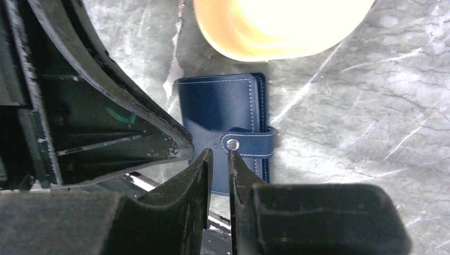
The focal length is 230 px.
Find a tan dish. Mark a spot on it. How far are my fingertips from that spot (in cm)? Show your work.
Where the fingertips would meet: at (220, 155), depth ≈ 14.9 cm
Tan dish: at (276, 26), depth ≈ 16.7 cm
Ahead = object depth − fingertip depth = 16.7 − 14.9 = 1.8 cm
Right of the fingertips ≈ 4.0 cm
Down from the fingertips ≈ -9.1 cm
Total distance = √(ahead² + right² + down²) = √(1.8² + 4.0² + (-9.1)²) = 10.1 cm
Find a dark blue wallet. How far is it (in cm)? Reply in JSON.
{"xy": [217, 109], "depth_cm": 18.8}
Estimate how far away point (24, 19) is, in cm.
8.8
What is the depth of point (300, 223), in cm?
3.2
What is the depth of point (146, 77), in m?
0.23
